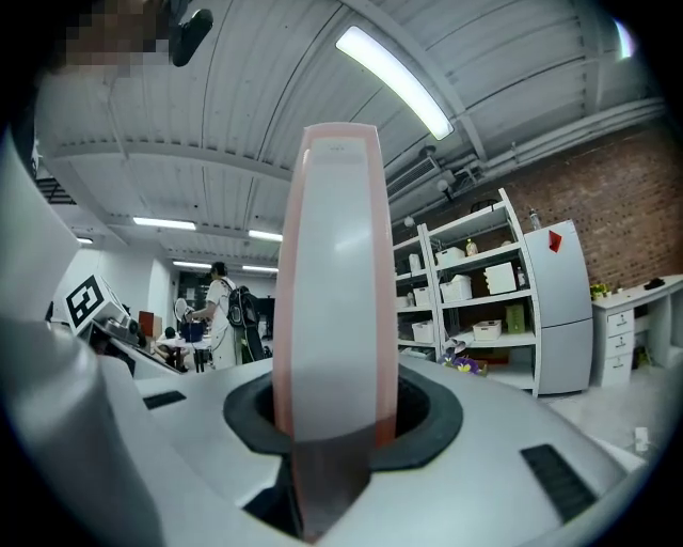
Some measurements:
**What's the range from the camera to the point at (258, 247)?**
around 4.39 metres

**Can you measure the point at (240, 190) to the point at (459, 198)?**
around 3.51 metres

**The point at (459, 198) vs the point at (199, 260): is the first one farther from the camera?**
nope

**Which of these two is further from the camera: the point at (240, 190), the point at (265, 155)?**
the point at (240, 190)

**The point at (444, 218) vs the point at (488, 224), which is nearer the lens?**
the point at (488, 224)

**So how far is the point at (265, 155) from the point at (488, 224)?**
around 2.95 metres

